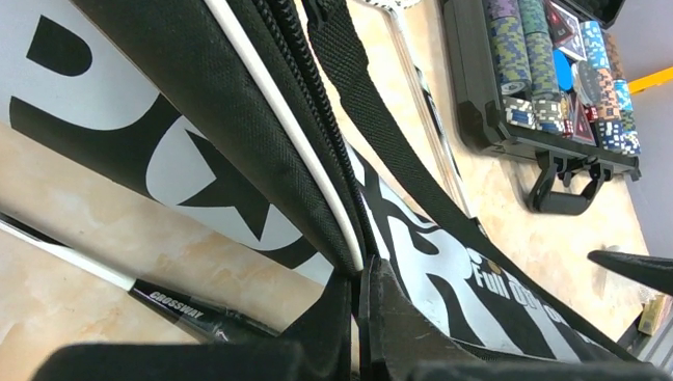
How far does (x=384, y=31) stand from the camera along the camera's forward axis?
420 millimetres

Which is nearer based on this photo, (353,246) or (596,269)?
(353,246)

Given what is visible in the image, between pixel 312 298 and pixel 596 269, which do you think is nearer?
pixel 312 298

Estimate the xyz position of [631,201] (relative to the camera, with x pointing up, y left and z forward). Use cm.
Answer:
(-1.8, -47.4, 68.6)

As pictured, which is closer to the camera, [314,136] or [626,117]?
[314,136]

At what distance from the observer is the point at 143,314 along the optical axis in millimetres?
243

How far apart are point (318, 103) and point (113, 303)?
0.19 m

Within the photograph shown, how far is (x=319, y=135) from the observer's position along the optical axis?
0.10 m

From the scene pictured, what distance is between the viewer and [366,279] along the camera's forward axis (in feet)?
0.39

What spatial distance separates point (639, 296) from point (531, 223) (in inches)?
11.11

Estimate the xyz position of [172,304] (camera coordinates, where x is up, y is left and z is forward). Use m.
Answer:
(-0.060, 0.085, 0.237)

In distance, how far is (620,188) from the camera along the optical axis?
669 millimetres

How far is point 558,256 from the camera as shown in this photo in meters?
0.51

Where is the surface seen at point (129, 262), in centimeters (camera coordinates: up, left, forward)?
(-3.9, 11.1, 24.5)

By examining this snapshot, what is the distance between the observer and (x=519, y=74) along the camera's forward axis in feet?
1.38

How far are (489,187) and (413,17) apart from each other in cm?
19.0

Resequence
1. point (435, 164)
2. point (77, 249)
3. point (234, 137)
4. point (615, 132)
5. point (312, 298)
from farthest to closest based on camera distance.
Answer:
point (615, 132) > point (435, 164) > point (312, 298) > point (77, 249) > point (234, 137)

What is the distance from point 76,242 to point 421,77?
0.31 metres

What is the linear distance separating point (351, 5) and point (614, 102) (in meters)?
0.38

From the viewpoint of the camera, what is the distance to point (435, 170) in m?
0.41

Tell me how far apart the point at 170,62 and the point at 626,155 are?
621 millimetres

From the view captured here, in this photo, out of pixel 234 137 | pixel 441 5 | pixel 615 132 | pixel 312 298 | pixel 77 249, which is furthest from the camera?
pixel 615 132

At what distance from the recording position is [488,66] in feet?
1.38
